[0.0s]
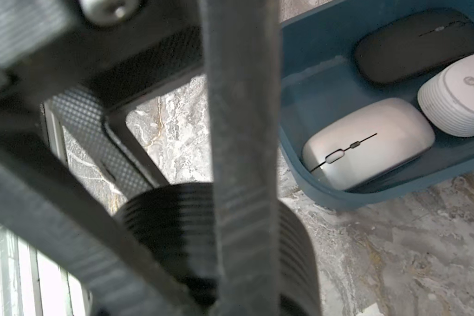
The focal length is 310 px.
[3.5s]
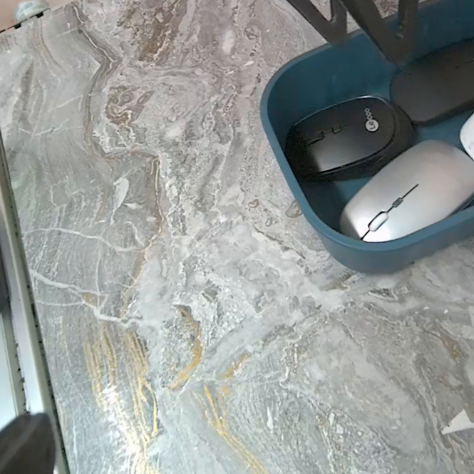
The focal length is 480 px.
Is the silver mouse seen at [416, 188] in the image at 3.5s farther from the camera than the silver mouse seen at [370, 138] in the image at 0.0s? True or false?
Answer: true
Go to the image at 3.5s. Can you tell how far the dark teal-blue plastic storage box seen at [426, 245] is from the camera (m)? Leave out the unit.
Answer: 0.301
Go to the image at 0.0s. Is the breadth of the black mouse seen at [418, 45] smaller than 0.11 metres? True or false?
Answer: true
